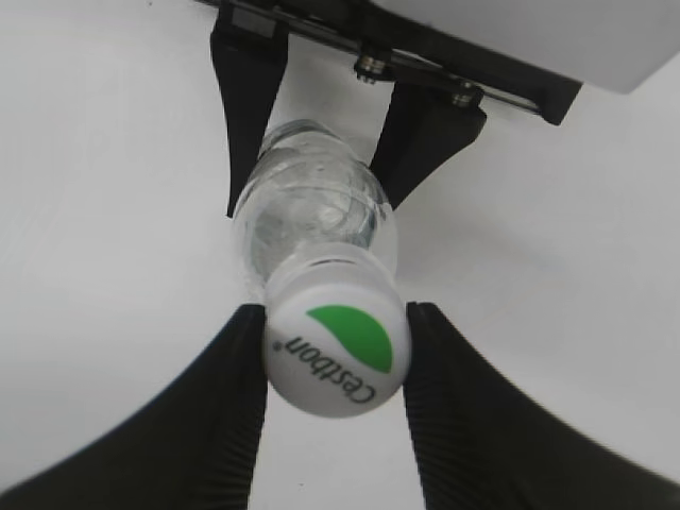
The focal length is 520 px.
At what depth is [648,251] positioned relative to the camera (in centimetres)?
31.0

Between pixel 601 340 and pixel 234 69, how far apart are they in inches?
10.84

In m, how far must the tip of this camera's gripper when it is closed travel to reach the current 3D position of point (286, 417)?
0.20

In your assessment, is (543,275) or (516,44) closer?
(516,44)

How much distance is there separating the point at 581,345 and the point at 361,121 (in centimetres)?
19.2

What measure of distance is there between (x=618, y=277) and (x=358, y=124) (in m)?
0.18

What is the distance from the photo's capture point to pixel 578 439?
70 mm

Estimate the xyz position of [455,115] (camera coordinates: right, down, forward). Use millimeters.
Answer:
(38, -40, 175)

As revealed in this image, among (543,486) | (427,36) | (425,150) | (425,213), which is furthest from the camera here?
(425,213)

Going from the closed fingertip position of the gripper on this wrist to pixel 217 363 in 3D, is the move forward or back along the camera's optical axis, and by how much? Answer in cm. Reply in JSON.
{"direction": "back", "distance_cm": 3.0}

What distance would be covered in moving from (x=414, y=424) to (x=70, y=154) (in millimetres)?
215

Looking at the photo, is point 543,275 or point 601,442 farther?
point 601,442

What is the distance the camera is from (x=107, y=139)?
0.25m

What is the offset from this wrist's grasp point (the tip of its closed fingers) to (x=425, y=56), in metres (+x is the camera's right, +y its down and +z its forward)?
(0.027, -0.080, 0.039)

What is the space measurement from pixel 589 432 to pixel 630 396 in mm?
35

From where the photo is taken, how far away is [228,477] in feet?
0.28

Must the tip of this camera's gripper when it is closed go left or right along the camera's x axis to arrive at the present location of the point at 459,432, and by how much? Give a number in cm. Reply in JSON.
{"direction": "right", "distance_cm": 1.8}

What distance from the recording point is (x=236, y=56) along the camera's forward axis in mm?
154

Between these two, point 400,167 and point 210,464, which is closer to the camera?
point 210,464

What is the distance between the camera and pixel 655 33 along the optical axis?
0.10 metres

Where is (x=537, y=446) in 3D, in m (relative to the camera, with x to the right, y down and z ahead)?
(0.025, 0.027, 0.067)

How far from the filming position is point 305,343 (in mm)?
106

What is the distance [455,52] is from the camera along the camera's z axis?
0.16m

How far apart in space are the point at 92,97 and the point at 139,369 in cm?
14.1

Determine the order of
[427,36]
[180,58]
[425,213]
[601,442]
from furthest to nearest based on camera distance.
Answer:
1. [601,442]
2. [425,213]
3. [180,58]
4. [427,36]

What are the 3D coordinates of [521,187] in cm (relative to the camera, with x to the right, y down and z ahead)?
(9.8, -2.7, 28.8)

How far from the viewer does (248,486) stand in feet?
0.33
